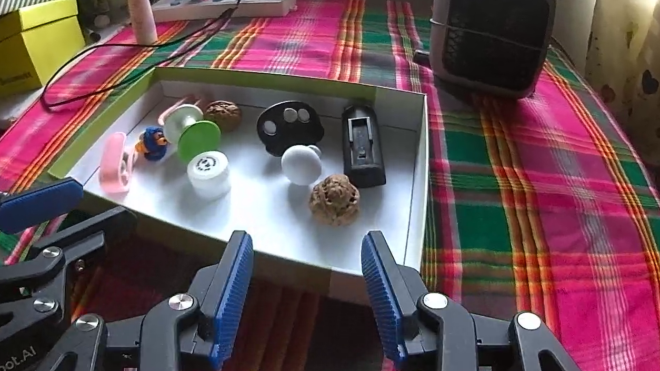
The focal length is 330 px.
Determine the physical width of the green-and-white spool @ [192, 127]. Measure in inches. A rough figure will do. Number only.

1

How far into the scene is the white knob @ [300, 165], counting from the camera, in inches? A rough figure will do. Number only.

8

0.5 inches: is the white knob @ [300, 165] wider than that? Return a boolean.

true

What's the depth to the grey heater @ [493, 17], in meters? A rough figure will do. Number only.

0.22

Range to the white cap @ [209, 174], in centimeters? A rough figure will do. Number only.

19

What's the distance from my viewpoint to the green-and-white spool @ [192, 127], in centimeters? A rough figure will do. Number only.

20

